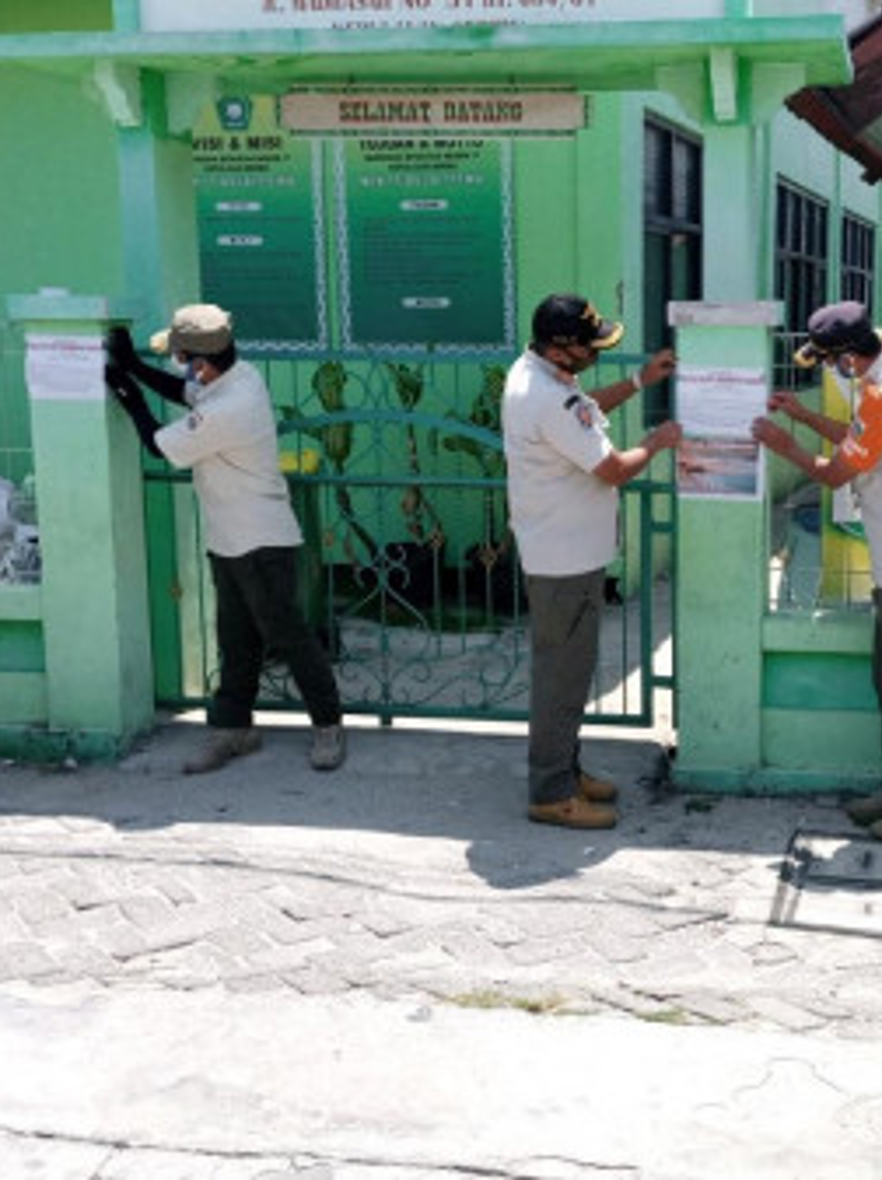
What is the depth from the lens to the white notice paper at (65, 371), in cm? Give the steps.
Opposite edges: (24, 366), (103, 366)
Physical size parallel to the image plane ≈ 31.5 cm
Size in pixels = 103 - 24 = 79 px
Focal length ≈ 1580 px
Distance = focal length · physical size / size in pixels = 1580 · 31.5 / 79 = 630.0 cm
